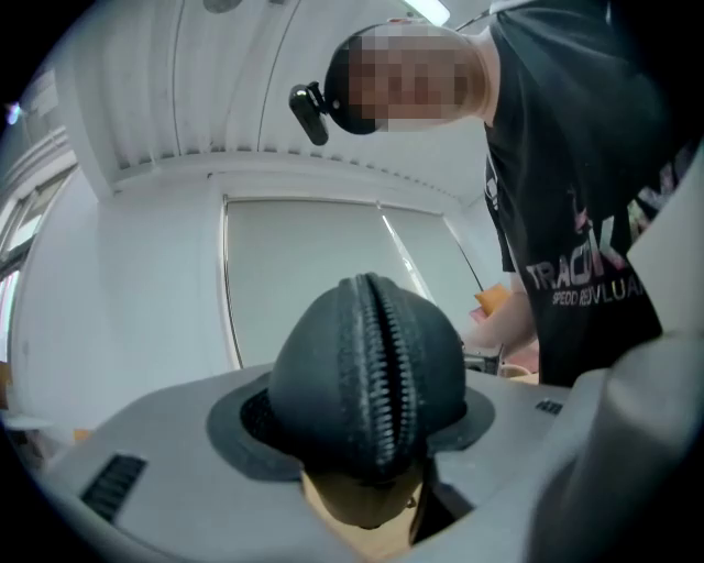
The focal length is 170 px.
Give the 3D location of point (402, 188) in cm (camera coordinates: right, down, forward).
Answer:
(66.8, -124.2, 203.0)

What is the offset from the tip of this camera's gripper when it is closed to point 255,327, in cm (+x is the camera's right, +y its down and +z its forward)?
(-59.6, 23.4, 78.9)

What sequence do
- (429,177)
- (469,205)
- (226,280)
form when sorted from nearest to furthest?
(226,280)
(429,177)
(469,205)

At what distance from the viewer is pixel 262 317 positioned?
0.94 m

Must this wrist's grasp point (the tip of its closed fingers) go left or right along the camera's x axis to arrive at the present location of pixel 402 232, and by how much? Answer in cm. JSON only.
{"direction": "right", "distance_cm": 56.7}

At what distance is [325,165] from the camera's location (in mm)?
1436

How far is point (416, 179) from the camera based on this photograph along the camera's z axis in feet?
6.79

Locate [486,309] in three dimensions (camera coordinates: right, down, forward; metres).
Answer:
(1.279, 0.285, 1.315)

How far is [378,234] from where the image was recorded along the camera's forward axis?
166.2 cm

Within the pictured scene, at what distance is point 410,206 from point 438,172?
66.5 centimetres

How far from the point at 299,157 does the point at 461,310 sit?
7.884 ft

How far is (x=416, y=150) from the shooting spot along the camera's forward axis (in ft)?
5.23

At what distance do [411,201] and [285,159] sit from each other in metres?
1.75

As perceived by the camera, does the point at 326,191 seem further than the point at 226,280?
Yes

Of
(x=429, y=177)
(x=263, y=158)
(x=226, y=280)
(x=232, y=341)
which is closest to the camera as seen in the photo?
(x=232, y=341)

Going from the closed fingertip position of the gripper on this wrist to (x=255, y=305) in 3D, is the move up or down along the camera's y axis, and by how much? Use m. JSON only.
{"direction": "down", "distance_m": 0.106}

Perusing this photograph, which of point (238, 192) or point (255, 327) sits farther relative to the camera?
point (238, 192)

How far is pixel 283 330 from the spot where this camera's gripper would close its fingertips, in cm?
99.7

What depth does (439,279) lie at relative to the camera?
1.80 m

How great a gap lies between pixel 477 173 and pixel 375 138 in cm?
186.2

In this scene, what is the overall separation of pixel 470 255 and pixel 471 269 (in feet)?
0.88

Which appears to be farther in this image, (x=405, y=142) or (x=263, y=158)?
(x=405, y=142)

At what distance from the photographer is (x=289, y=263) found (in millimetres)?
1145

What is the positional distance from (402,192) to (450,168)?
0.84 metres

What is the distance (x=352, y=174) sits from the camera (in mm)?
1627

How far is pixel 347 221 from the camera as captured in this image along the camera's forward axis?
153.8 centimetres

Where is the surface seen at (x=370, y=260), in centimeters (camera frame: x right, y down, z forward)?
(15.6, -17.9, 147.7)
